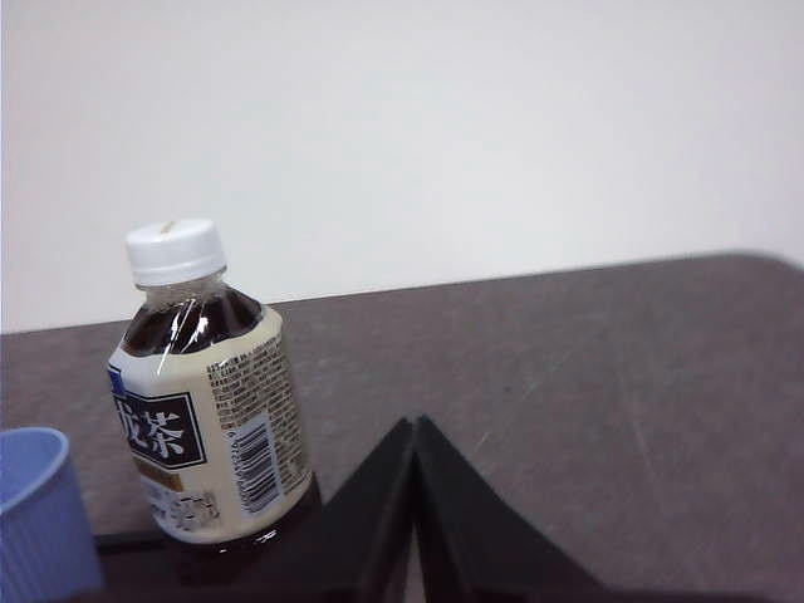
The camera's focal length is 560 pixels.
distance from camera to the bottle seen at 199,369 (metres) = 0.213
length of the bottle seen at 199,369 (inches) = 5.4
